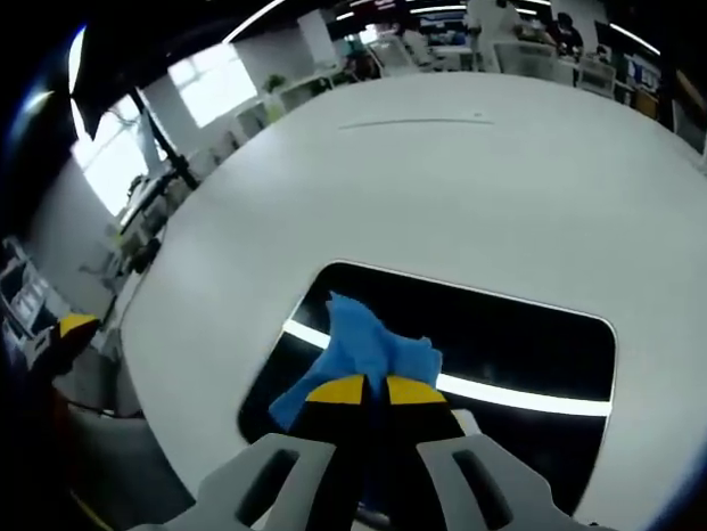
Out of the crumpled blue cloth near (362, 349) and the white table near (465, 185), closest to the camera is the crumpled blue cloth.
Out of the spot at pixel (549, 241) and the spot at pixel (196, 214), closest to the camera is the spot at pixel (549, 241).
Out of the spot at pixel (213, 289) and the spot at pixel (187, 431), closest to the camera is the spot at pixel (187, 431).
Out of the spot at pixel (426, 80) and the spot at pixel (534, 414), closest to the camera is the spot at pixel (534, 414).
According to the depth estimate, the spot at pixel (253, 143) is sixty-five centimetres from the camera.
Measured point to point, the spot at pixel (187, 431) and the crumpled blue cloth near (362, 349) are twenty centimetres apart.
